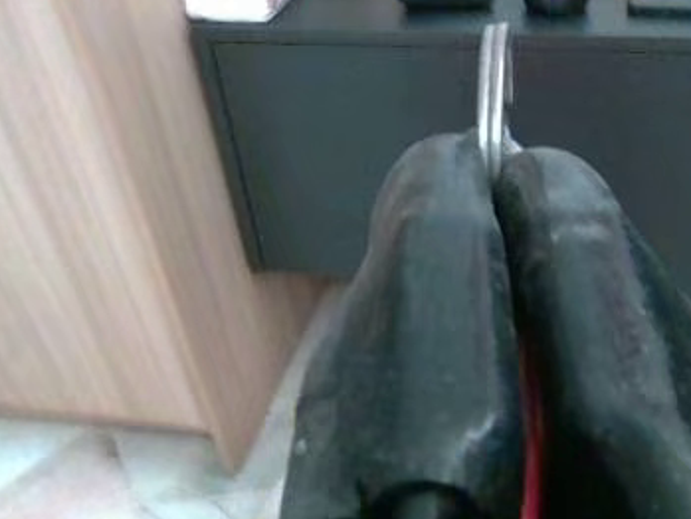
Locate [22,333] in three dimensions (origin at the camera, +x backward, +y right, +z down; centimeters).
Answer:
(-106.3, -39.9, 9.0)

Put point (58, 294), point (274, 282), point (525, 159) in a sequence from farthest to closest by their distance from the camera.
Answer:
point (274, 282)
point (58, 294)
point (525, 159)

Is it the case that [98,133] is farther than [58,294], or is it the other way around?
[58,294]

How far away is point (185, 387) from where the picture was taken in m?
1.041

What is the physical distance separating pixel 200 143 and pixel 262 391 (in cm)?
39.0

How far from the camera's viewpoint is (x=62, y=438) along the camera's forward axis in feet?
4.103

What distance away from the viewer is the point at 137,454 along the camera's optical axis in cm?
120.2

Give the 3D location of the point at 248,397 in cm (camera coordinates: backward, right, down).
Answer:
(-114.6, -13.2, 18.9)

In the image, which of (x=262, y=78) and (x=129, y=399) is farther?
(x=129, y=399)

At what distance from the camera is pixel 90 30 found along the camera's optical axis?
781mm

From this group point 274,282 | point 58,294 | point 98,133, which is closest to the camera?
point 98,133

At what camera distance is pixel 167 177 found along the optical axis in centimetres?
91.7

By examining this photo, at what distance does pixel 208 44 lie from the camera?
920 mm

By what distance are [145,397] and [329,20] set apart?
21.10 inches

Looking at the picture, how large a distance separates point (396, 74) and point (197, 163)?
26.5 cm

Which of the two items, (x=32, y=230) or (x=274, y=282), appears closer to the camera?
(x=32, y=230)

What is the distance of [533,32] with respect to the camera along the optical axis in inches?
31.86

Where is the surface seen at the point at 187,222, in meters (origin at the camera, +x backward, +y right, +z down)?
(-0.963, -0.182, -0.044)

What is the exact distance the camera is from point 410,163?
86mm

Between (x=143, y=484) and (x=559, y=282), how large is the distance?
1.171m

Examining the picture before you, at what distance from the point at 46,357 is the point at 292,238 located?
343mm

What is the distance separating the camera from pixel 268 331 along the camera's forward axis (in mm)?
1182

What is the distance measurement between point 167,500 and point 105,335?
0.260 m
